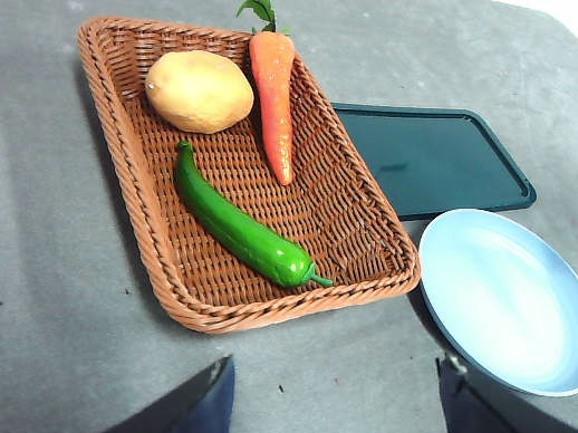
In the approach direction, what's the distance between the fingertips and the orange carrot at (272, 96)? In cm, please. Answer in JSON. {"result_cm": 35.3}
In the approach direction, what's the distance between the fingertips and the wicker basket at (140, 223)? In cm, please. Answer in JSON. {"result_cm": 19.7}
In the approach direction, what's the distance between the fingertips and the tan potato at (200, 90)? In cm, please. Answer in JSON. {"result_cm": 31.1}
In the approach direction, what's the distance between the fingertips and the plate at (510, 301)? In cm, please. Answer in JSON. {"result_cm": 34.3}
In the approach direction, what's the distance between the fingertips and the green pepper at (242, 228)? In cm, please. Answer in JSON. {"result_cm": 24.0}
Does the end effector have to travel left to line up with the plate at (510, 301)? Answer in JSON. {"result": false}
